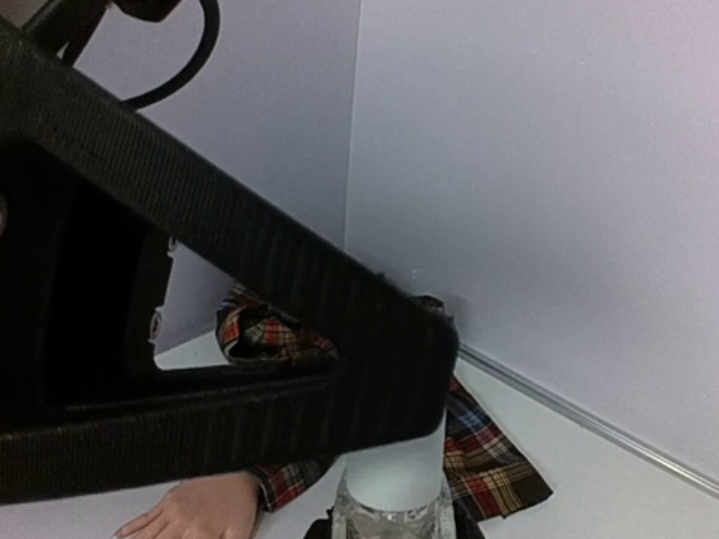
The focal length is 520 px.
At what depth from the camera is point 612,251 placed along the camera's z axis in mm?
551

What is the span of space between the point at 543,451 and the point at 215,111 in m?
0.582

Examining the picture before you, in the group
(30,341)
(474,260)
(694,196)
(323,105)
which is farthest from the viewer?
(323,105)

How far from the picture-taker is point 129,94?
1.743 feet

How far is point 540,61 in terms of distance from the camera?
0.547m

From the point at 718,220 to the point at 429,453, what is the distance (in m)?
0.526

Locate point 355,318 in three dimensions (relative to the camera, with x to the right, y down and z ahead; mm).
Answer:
(-1, 6, 65)

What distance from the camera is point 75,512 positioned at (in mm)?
426

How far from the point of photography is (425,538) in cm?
7.5

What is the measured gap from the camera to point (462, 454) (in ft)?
1.748

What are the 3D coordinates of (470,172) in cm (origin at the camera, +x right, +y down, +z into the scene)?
(14.6, -13.0, 66.6)

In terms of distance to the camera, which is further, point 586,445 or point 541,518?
point 586,445

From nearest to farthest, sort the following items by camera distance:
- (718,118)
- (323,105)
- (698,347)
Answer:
(718,118)
(698,347)
(323,105)

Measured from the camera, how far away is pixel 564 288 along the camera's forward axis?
61.1cm

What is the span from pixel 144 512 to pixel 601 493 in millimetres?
485

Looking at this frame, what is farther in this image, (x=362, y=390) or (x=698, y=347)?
(x=698, y=347)

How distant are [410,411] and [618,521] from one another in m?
0.534

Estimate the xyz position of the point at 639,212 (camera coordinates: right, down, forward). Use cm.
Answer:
(31.0, -6.4, 51.4)

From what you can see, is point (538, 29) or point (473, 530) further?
point (538, 29)

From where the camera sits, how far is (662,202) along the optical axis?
490 mm

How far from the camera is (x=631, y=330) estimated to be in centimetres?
55.7

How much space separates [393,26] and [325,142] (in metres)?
0.207
